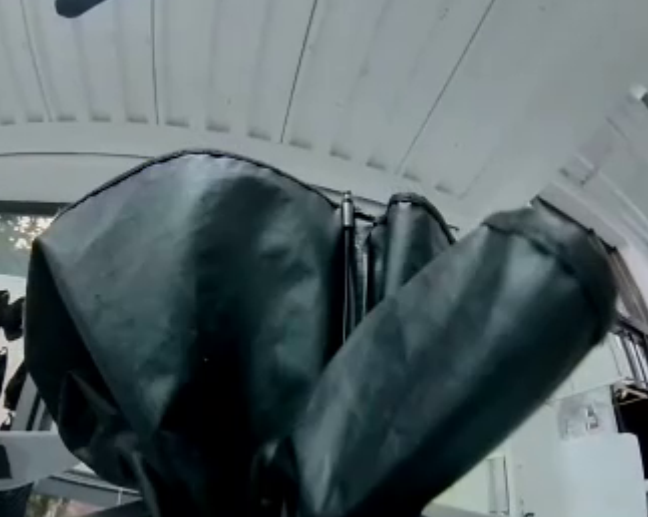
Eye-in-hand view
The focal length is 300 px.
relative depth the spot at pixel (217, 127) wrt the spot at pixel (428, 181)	-0.29 m
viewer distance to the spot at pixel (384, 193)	1.97 m
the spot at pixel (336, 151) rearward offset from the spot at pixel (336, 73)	0.35 m
